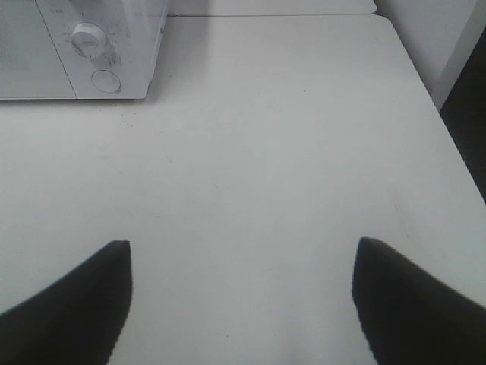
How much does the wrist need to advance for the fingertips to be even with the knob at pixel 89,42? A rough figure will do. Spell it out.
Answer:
Thirty-six centimetres.
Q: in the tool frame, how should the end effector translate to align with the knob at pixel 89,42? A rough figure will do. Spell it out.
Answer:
Left: seventeen centimetres / up: five centimetres.
